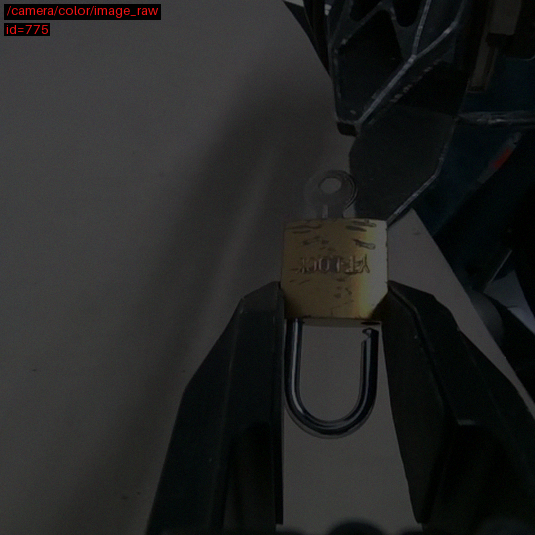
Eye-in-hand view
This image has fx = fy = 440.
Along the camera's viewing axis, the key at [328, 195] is 10.6 cm out.
